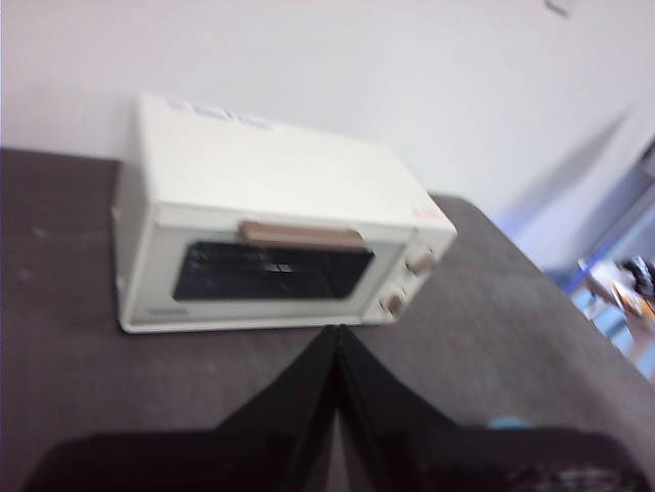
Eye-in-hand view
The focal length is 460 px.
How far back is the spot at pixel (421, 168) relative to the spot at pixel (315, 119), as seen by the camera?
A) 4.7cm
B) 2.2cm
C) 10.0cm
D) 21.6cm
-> D) 21.6cm
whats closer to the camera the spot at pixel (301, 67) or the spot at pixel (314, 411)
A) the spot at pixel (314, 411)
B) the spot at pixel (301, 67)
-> A) the spot at pixel (314, 411)
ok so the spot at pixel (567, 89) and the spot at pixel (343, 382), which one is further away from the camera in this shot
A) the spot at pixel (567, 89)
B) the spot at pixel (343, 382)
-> A) the spot at pixel (567, 89)
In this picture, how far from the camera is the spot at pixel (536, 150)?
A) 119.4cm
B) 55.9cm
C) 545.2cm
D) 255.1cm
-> A) 119.4cm
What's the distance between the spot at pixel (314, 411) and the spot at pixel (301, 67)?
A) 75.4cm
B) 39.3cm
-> A) 75.4cm
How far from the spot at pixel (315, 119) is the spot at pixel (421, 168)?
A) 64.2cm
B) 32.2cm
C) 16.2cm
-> B) 32.2cm
